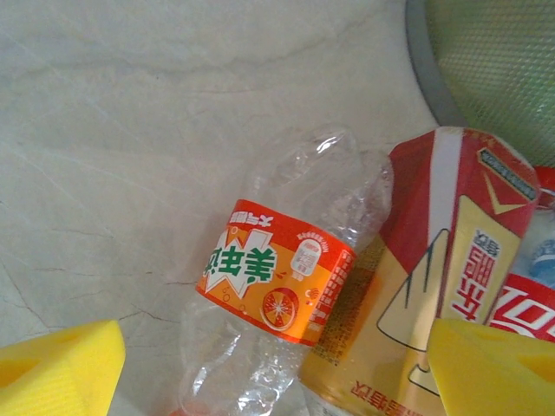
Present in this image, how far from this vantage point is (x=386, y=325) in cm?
13.4

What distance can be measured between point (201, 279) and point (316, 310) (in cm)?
4.6

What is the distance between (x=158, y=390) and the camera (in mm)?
152

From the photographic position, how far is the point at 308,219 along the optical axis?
0.131 meters

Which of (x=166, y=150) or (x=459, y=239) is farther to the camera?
(x=166, y=150)

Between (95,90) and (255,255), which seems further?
(95,90)

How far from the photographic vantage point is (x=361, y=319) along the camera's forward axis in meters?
0.139

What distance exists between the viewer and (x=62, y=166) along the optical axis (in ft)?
0.490

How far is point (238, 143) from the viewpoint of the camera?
0.589ft

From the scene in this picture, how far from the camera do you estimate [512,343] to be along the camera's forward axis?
0.073 meters

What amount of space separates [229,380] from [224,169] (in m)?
0.098

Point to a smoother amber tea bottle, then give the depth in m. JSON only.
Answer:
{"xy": [434, 277], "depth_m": 0.135}

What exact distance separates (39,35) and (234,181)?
0.360 feet

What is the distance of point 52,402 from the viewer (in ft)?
0.214

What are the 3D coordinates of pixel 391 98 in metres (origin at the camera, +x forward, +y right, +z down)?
(0.220, 0.077, -0.072)

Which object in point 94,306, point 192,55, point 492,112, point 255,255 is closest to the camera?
point 255,255

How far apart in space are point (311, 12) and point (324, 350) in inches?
7.49

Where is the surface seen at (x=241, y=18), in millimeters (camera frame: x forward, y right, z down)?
(189, -17, -106)

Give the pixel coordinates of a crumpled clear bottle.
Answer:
(261, 287)
